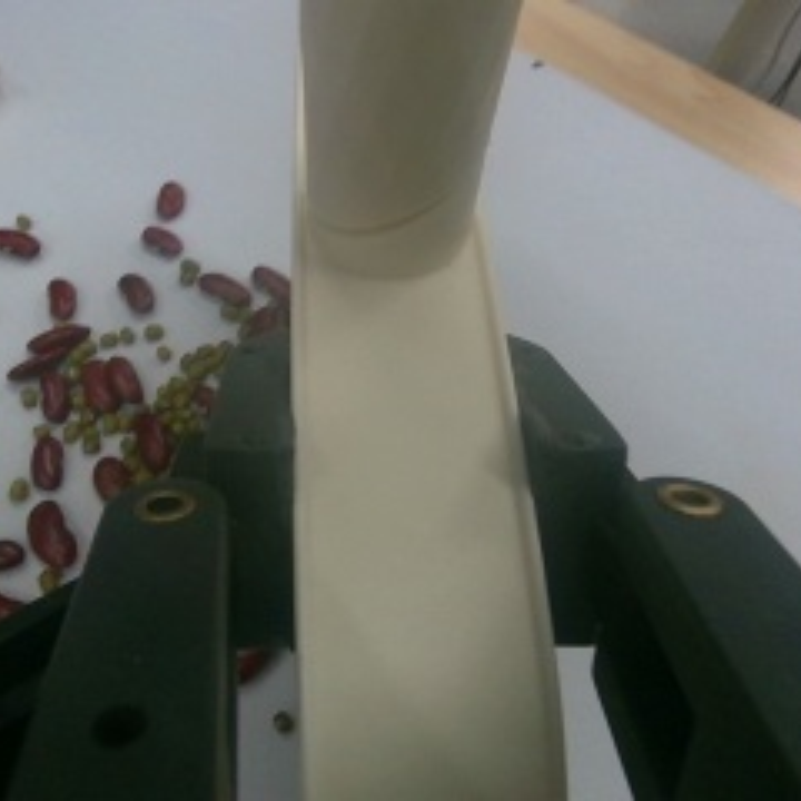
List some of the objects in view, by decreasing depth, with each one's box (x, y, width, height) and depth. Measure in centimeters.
1. red kidney bean: [140, 227, 44, 30], 21.9 cm
2. red kidney bean: [117, 274, 40, 40], 20.8 cm
3. red kidney bean: [30, 434, 33, 57], 17.7 cm
4. red kidney bean: [93, 457, 41, 44], 17.7 cm
5. red kidney bean: [27, 501, 50, 66], 16.6 cm

